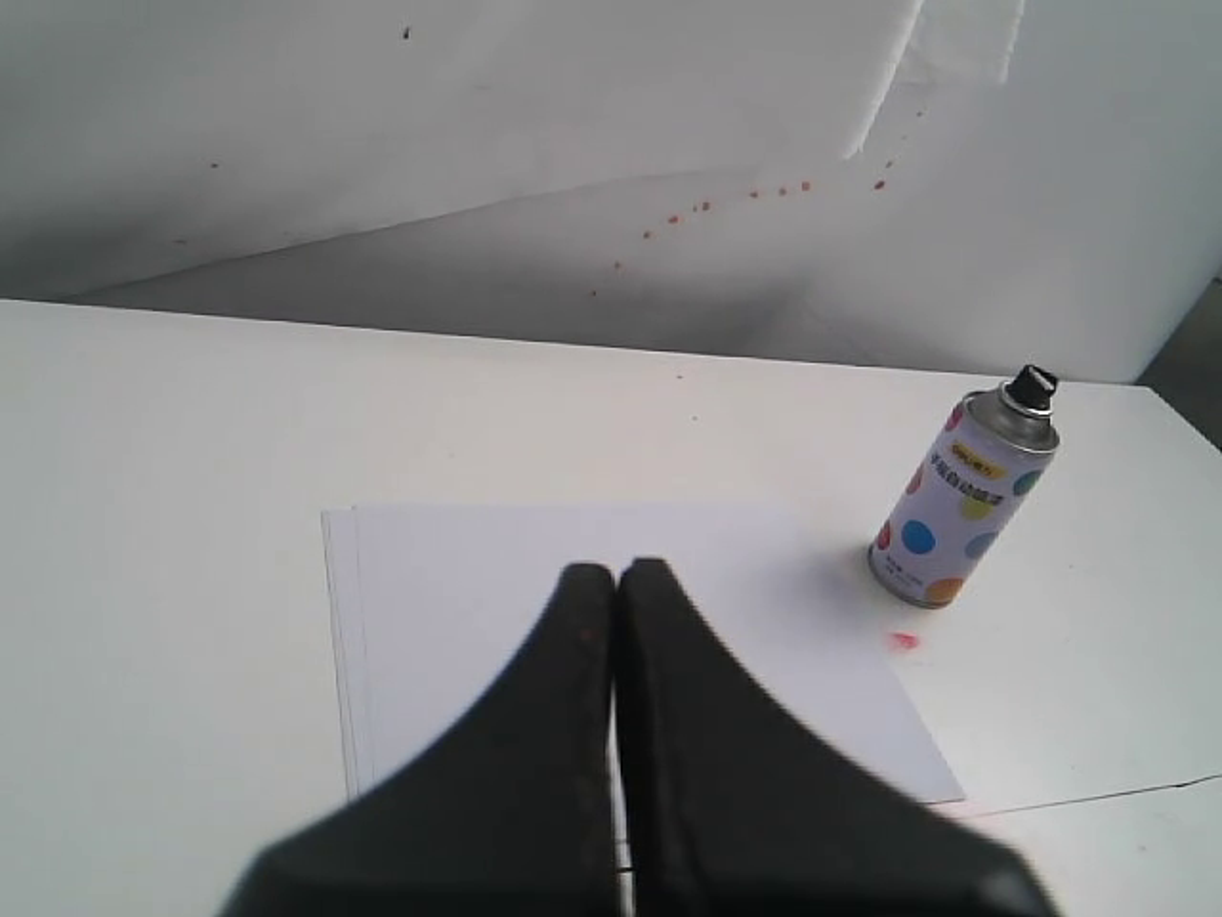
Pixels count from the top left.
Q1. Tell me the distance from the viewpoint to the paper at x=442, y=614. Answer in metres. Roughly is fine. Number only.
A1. 0.50

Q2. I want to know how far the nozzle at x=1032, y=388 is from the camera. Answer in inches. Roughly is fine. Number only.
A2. 21

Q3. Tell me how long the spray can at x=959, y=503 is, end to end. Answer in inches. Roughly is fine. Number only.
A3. 7

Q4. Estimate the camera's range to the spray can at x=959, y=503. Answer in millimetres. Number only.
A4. 562

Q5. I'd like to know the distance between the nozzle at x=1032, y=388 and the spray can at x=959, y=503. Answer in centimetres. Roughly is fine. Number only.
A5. 8

